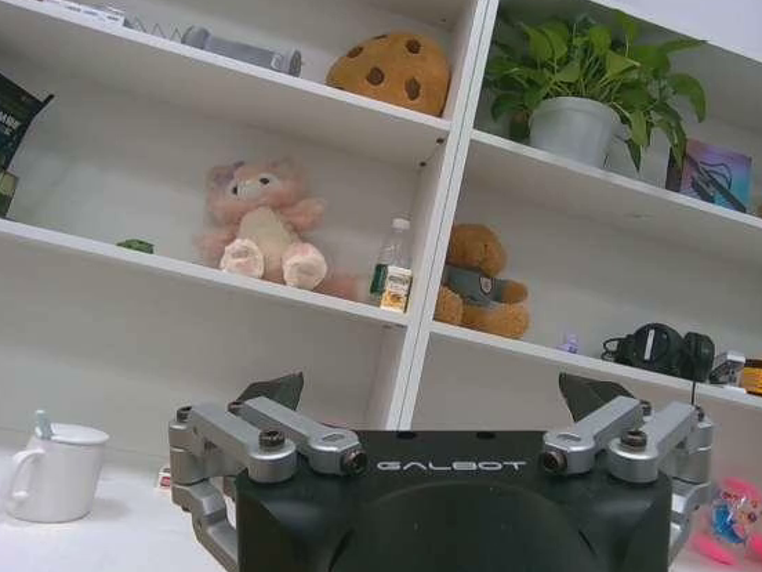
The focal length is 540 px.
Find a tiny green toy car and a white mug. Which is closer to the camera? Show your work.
Tiny green toy car: at (134, 246), depth ≈ 87.6 cm
White mug: at (54, 473), depth ≈ 63.2 cm
Compare the depths: 63.2 < 87.6
Answer: white mug
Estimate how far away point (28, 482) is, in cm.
62.5
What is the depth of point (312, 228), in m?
1.017
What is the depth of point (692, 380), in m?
0.983
